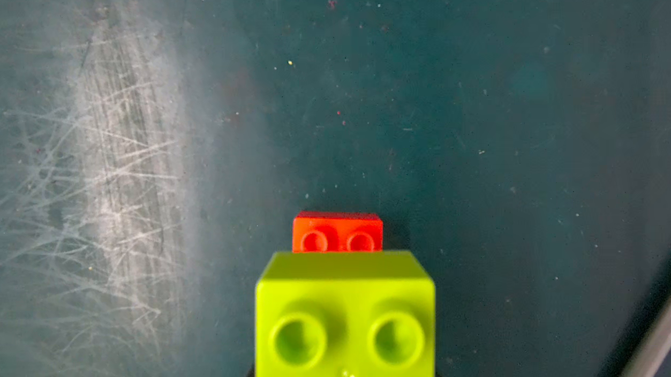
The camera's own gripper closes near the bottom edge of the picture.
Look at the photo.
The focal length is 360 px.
Input: What 3D move, in the hand's own frame, puts the fingertips on the lime green brick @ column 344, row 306? No need to be exact. Tell me briefly.
Output: You'd move 0.00 meters right, 0.04 meters up and 0.01 meters back.
